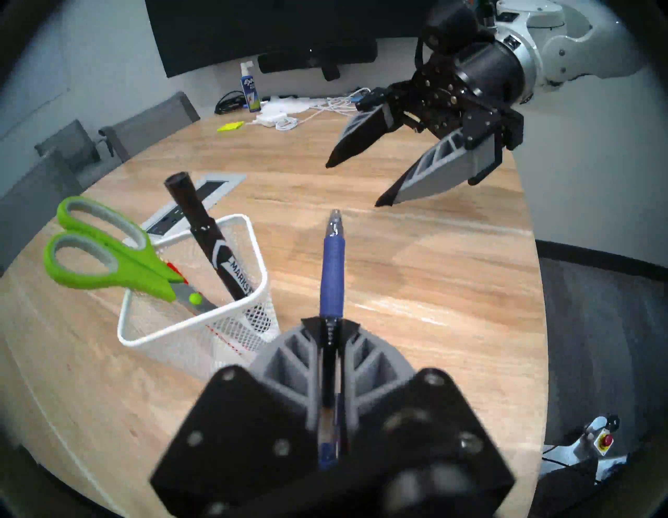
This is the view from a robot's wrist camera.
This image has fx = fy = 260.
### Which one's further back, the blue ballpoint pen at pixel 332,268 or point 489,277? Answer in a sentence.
Comparing the blue ballpoint pen at pixel 332,268 with point 489,277, the object at greater depth is point 489,277.

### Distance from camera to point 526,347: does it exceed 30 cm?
no

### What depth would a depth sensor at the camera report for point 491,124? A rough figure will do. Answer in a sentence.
The depth at point 491,124 is 15 cm.

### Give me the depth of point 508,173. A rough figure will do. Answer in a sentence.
Relative to the camera, point 508,173 sits at a depth of 42 cm.

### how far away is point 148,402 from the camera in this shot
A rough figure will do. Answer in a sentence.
Measured from the camera, point 148,402 is 20 cm away.

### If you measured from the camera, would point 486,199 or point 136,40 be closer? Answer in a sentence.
Of point 486,199 and point 136,40, the one in front from the camera's view is point 486,199.

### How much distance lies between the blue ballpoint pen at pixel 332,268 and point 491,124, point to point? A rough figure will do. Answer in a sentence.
The distance separating the blue ballpoint pen at pixel 332,268 and point 491,124 is roughly 14 cm.

